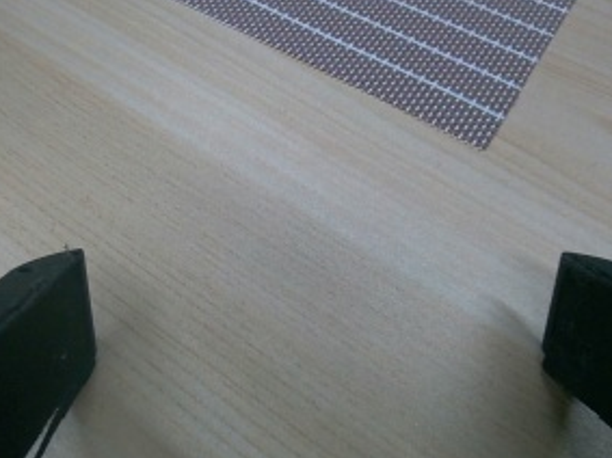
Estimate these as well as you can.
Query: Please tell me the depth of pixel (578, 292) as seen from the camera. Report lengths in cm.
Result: 8.5 centimetres.
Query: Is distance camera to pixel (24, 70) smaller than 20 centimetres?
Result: Yes.
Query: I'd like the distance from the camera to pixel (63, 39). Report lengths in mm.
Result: 148 millimetres.
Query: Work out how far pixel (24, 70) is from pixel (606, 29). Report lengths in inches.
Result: 7.4 inches.
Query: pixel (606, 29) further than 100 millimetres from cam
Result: Yes.
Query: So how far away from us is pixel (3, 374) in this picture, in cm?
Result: 5.8 centimetres.
